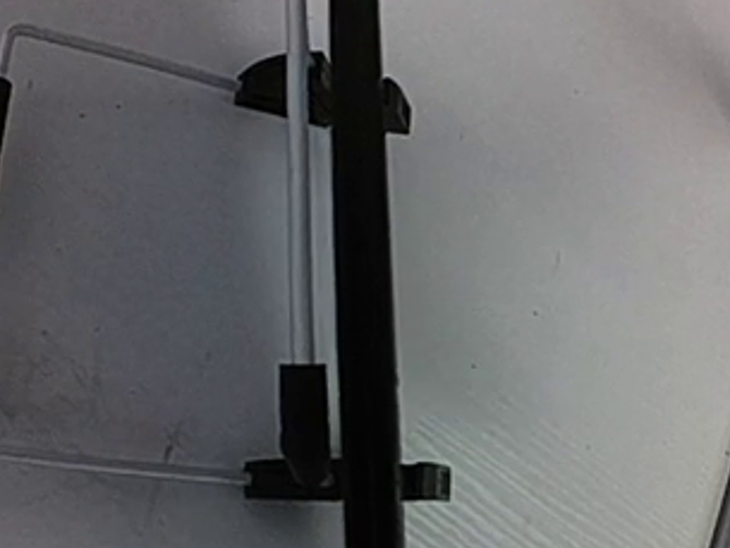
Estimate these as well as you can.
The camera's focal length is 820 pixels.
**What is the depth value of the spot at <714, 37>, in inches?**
The camera is 21.8 in from the spot at <714, 37>.

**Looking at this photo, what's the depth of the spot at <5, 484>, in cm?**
It's 23.6 cm away.

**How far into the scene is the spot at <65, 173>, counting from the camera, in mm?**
Approximately 284 mm.

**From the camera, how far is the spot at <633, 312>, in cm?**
It's 40.0 cm away.

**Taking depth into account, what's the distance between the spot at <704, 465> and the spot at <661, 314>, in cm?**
They're about 8.2 cm apart.

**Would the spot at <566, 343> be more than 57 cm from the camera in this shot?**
no

